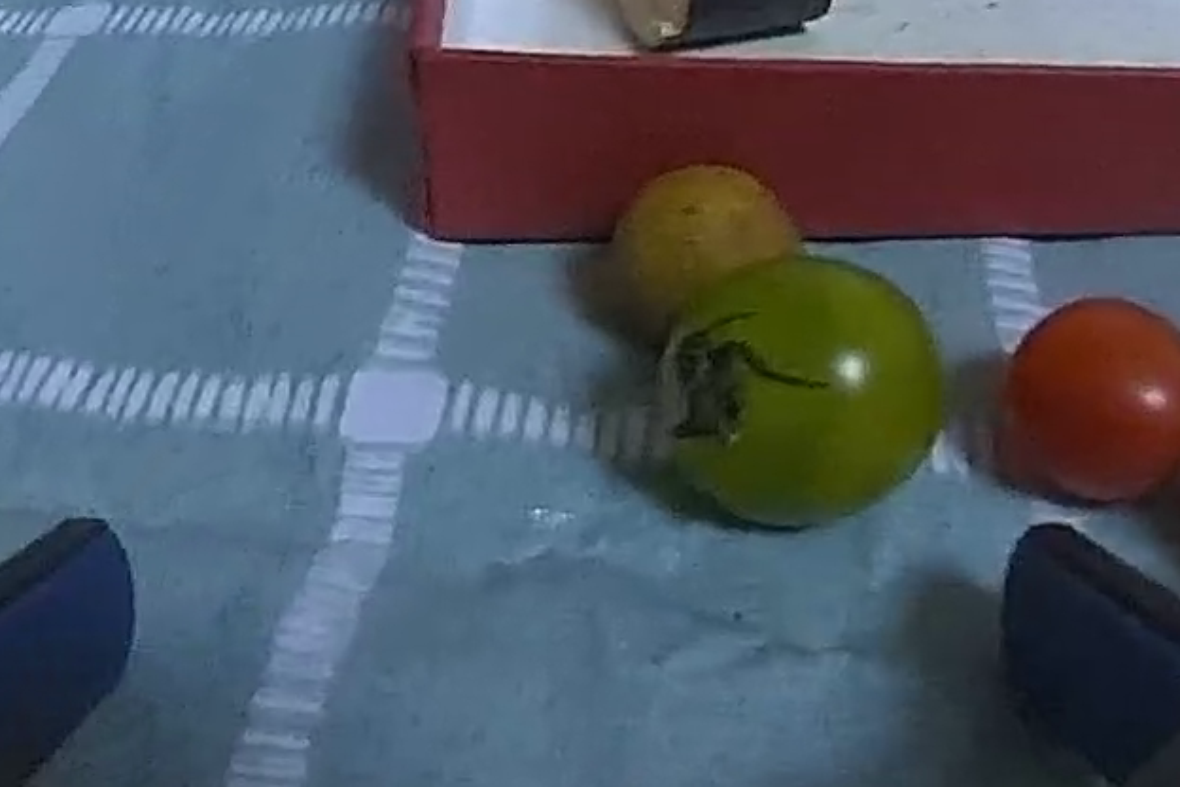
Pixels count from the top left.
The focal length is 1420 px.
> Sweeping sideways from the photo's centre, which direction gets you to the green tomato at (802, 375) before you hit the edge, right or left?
right
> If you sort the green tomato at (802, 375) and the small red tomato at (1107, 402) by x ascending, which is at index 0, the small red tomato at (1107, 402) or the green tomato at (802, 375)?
the green tomato
